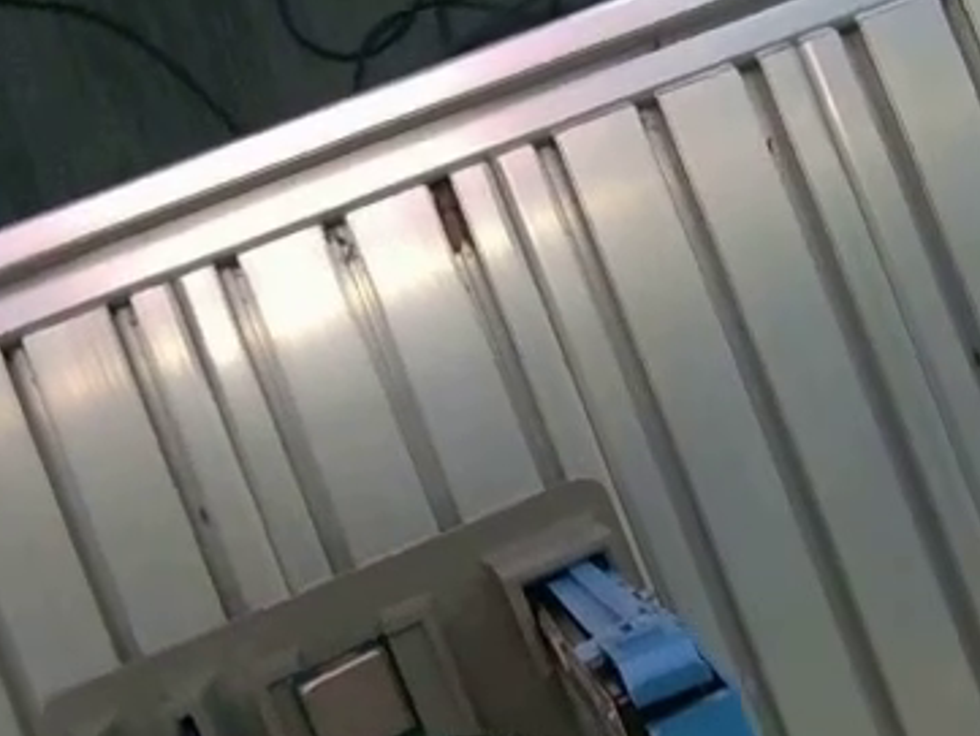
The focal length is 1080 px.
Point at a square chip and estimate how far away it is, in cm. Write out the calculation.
Location: (351, 707)
Endpoints: (313, 729), (403, 689)
Apparent size = √((403 - 313)² + (729 - 689)²) = 98 px
True size ≈ 3.2 cm
Distance = focal length × true size / apparent size = 1080 × 3.2 / 98 = 35.3 cm
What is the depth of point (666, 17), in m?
0.39
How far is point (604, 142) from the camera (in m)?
0.39
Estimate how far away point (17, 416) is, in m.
0.37
